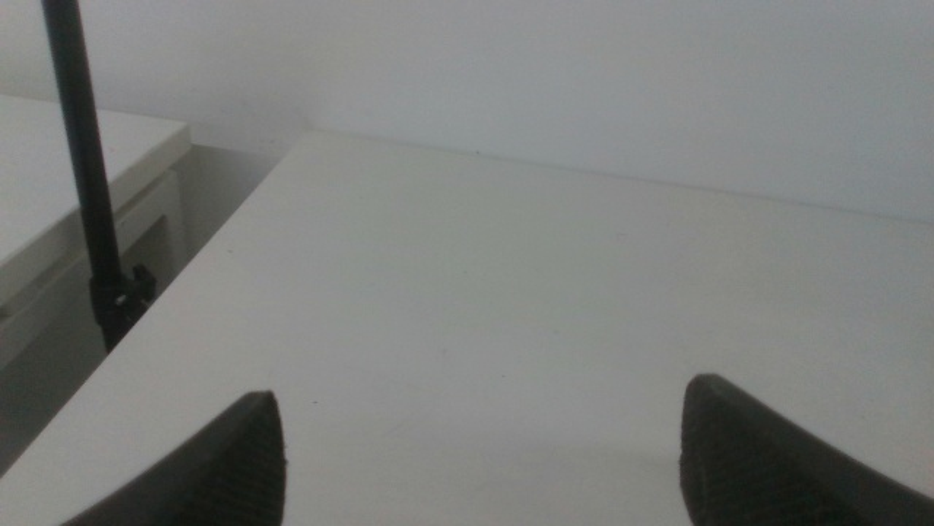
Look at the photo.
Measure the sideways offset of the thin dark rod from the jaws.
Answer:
260 mm to the left
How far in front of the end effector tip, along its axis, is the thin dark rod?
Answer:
343 mm
